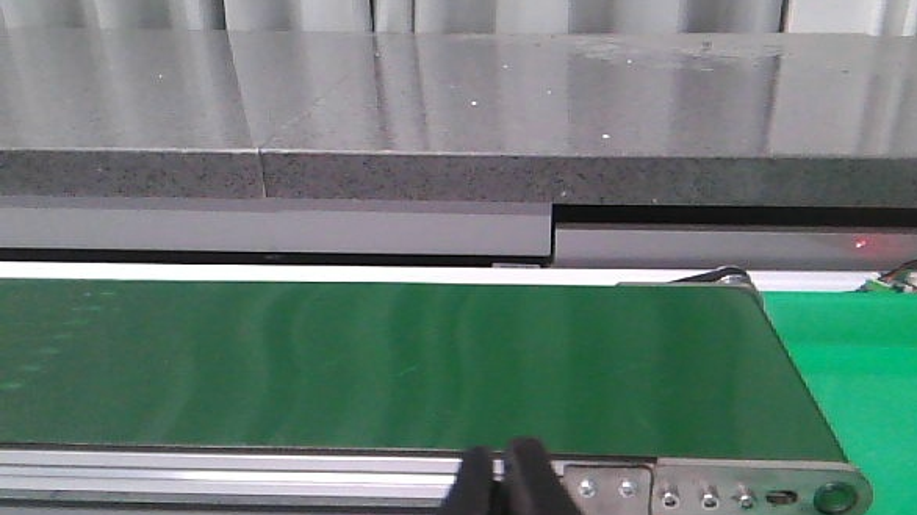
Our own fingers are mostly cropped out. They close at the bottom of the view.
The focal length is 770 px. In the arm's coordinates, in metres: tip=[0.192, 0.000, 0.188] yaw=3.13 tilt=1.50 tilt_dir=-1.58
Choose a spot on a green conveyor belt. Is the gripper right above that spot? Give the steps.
Green conveyor belt: at (391, 357)
Where the gripper would land: below the picture
Offset right in the picture ≈ -0.054 m
Offset up in the picture ≈ 0.229 m
Picture right, in the arm's axes = (cos(yaw), sin(yaw)) = (cos(3.13), sin(3.13)) = (-1.000, 0.012)
Picture up, in the arm's axes = (-sin(yaw), cos(yaw)) = (-0.012, -1.000)
Move = offset right × picture right + offset up × picture up = -0.054 × (-1.000, 0.012) + 0.229 × (-0.012, -1.000) = (0.051, -0.230) m
New position = tip + move = (0.192, 0.000) + (0.051, -0.230) = (0.243, -0.230) m
Distance to move = √(0.051² + (-0.230)²) = 0.236 m
Lined up (within 0.02 m)? 0.236 ≥ 0.02, so no
